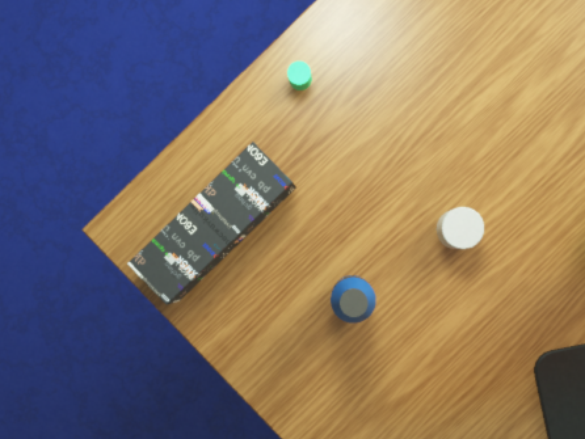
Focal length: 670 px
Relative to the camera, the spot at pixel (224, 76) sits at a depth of 1562 millimeters.
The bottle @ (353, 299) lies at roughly 705 millimeters from the camera.
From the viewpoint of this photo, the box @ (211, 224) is 777 millimeters away.
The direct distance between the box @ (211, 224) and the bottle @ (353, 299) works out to 191 millimeters.
